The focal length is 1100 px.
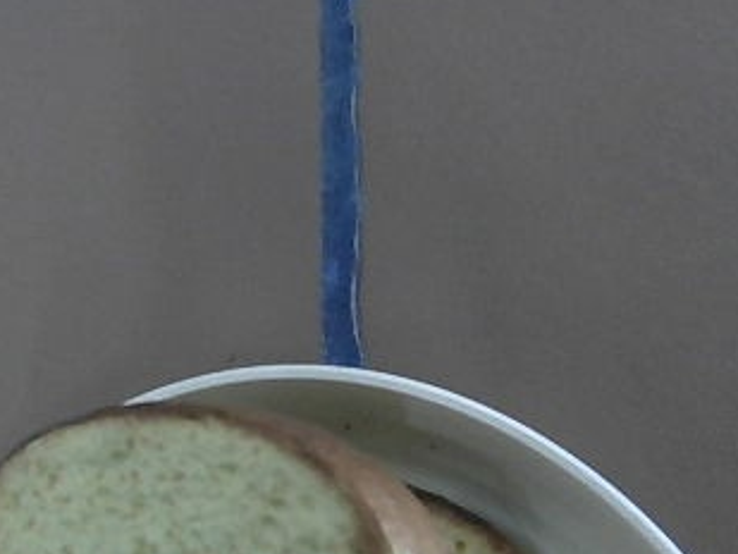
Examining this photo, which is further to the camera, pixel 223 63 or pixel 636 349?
pixel 223 63

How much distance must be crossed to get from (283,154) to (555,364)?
8.6cm

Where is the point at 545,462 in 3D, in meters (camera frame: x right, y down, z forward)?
(0.034, 0.035, 0.213)

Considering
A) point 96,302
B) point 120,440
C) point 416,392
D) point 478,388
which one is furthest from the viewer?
point 96,302

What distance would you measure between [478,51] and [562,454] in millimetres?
103

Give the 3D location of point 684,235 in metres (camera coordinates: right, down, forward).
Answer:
(0.067, -0.009, 0.241)

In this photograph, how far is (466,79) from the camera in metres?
0.265

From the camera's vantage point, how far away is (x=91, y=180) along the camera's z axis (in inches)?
11.47

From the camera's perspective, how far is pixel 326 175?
0.270 m

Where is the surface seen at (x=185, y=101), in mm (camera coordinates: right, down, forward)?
(-48, -46, 288)

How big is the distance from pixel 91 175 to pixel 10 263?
0.108 ft

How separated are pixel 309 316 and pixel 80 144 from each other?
0.084 metres

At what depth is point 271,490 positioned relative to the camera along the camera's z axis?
0.477 ft

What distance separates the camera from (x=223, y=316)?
10.63 inches

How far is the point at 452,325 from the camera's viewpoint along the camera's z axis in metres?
0.252

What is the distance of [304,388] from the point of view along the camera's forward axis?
0.228m

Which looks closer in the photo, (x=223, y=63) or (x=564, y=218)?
(x=564, y=218)

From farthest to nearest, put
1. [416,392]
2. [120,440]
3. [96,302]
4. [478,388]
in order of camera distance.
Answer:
[96,302]
[478,388]
[416,392]
[120,440]

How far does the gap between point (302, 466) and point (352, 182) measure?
132mm

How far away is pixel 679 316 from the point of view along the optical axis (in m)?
0.238

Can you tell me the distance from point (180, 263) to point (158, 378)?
3.0 centimetres

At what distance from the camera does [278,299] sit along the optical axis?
26.6 centimetres

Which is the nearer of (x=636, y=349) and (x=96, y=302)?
(x=636, y=349)
